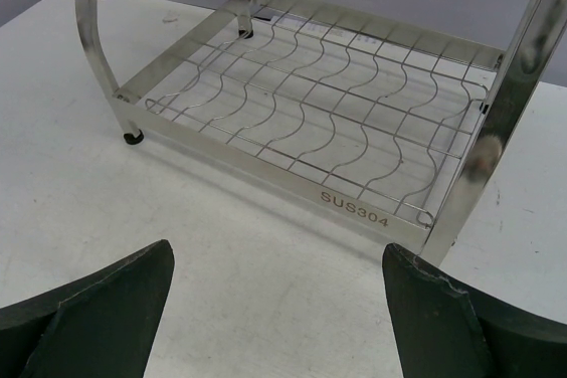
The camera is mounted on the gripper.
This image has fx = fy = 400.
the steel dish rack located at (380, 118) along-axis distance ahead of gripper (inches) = 12.8
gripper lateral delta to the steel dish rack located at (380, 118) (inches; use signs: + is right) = +4.5
